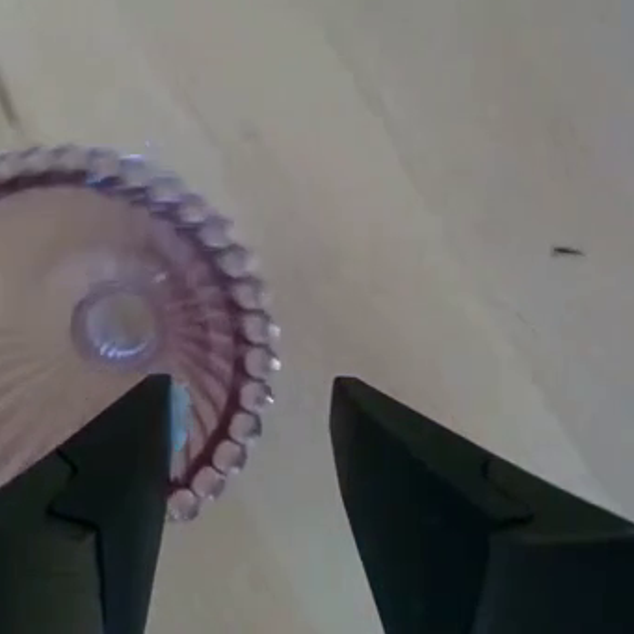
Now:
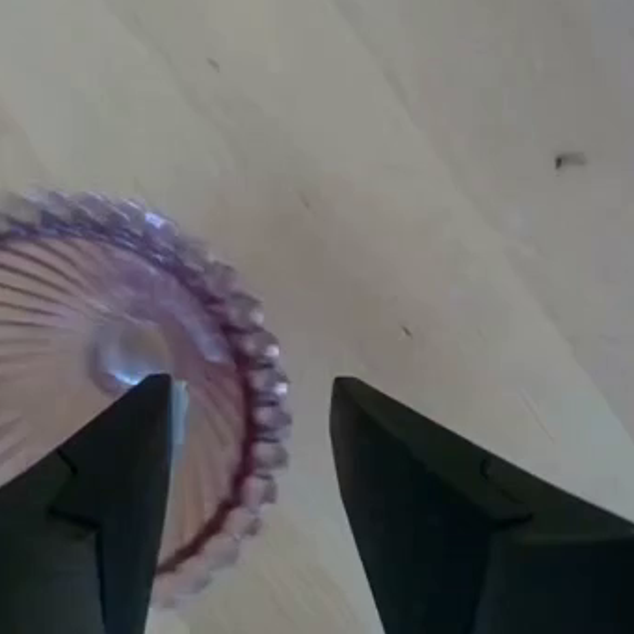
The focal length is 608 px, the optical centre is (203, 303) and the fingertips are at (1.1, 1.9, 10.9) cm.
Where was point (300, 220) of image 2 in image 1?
[311, 277]
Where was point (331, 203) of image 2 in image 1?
[342, 265]
